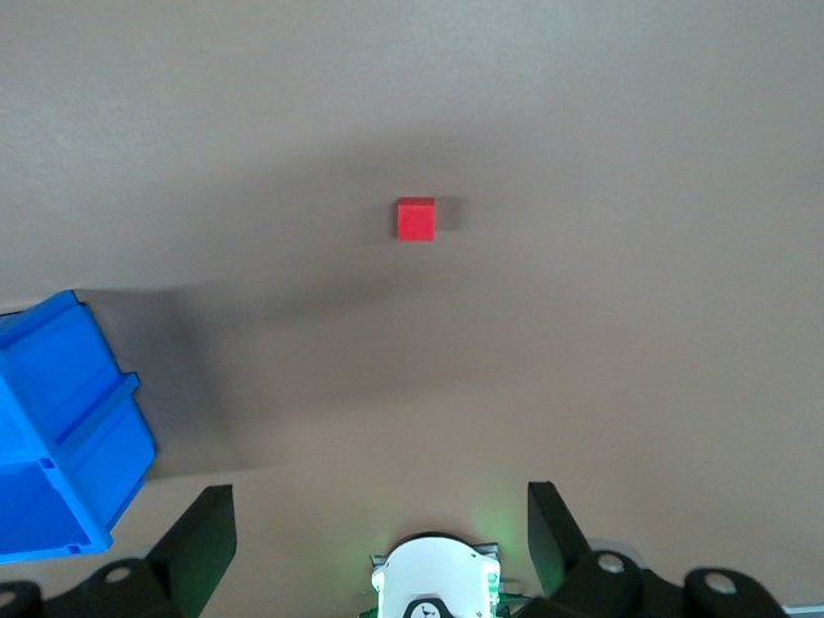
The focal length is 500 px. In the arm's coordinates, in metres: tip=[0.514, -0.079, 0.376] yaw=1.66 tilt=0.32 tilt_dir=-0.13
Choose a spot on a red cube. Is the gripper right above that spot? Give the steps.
Red cube: pixel (415, 219)
Going straight down, the gripper lands at: (424, 224)
Offset right in the image ≈ -0.010 m
Offset up in the image ≈ 0.005 m
Image right, in the arm's axes = (cos(yaw), sin(yaw)) = (cos(1.66), sin(1.66)) = (-0.089, 0.996)
Image up, in the arm's axes = (-sin(yaw), cos(yaw)) = (-0.996, -0.089)
Move = offset right × image right + offset up × image up = -0.010 × (-0.089, 0.996) + 0.005 × (-0.996, -0.089) = (-0.004, -0.010) m
Goal = tip + move = (0.514, -0.079) + (-0.004, -0.010) = (0.510, -0.089) m
Distance to move = √((-0.004)² + (-0.010)²) = 0.011 m
Lined up (within 0.02 m)? 0.011 < 0.02, so yes
